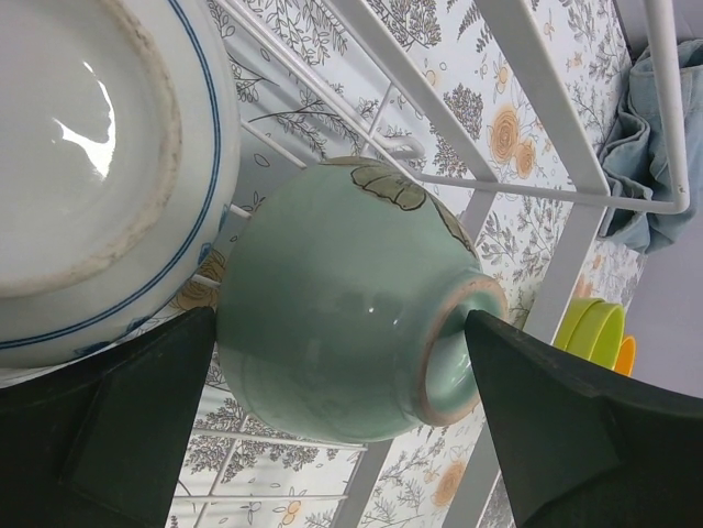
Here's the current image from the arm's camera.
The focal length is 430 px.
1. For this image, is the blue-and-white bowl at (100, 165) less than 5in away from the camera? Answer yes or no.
Yes
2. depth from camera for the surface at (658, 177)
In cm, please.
45.3cm
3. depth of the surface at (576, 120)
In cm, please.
15.4cm
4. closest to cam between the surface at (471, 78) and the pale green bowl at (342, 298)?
The pale green bowl at (342, 298)
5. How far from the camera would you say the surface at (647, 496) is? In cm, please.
6.3cm
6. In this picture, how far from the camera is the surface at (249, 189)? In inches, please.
7.7in
